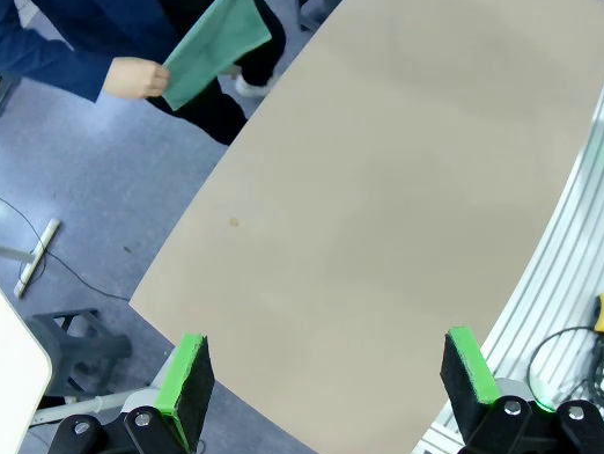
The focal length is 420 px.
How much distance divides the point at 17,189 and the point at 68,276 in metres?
0.743

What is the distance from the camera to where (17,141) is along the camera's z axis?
2211 millimetres

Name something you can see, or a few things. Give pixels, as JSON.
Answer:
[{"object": "towel", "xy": [219, 39]}]

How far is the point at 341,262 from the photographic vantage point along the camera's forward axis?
726 millimetres

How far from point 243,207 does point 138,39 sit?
45.0cm

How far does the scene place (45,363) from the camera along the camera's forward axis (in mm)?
820

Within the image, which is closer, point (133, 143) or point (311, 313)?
point (311, 313)

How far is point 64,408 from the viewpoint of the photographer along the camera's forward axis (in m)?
1.062

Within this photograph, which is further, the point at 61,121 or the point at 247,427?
the point at 61,121

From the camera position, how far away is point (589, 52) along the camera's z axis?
712 mm

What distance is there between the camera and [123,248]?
1844mm

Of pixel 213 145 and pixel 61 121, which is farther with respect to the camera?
pixel 61 121

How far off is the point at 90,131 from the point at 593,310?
7.632ft

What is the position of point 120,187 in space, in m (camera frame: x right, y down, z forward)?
(-0.889, -0.194, 1.926)

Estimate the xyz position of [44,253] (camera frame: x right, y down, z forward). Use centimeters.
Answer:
(-137.9, 13.8, 195.4)

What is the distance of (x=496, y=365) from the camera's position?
2.476 ft

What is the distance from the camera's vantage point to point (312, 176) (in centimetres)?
77.2

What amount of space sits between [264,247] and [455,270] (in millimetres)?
341
